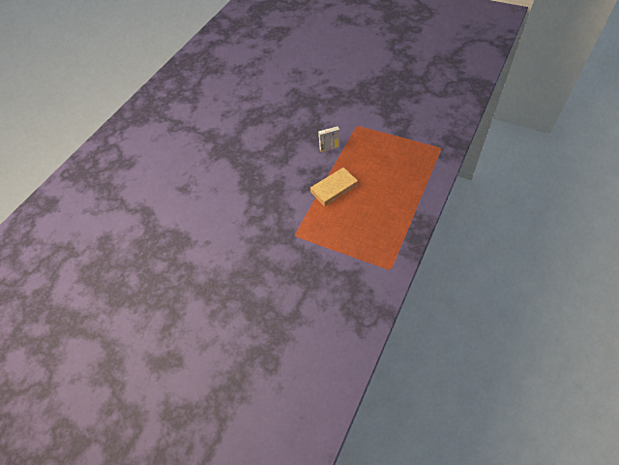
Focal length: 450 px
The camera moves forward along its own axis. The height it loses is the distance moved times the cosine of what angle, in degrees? 34°.
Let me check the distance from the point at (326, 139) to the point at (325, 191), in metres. 0.165m.
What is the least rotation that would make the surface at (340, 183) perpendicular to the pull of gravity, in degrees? 1°.
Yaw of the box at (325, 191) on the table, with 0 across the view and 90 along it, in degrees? 36°.
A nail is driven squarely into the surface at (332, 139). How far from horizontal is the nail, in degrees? 0°.
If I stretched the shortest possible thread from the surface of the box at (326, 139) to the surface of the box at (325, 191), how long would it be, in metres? 0.092m.
